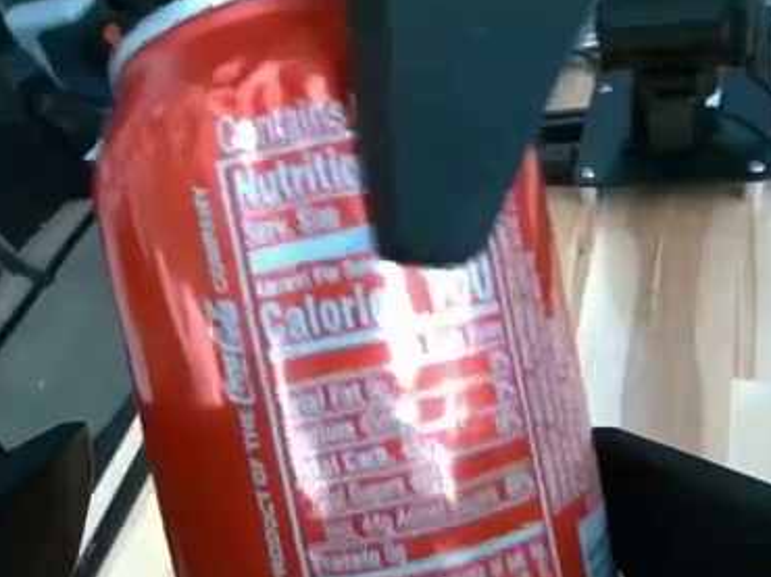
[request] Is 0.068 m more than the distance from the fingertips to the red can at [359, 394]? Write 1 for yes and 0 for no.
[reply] 1
